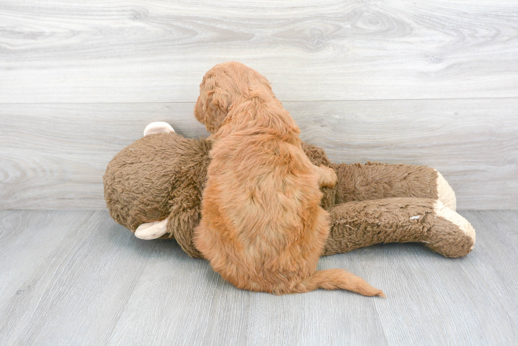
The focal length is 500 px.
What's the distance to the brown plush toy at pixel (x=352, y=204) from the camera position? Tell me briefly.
Maybe 29.6 inches.

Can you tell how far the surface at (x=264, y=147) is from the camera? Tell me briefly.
25.1 inches from the camera.

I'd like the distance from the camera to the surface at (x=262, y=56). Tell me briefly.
30.7 inches.

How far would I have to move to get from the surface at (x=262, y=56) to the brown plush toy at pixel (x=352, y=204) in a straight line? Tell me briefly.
Around 10.6 inches, point to point.

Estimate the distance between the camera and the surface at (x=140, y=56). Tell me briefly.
The camera is 31.2 inches from the surface at (x=140, y=56).

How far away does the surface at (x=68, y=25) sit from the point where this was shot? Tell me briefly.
About 31.0 inches.

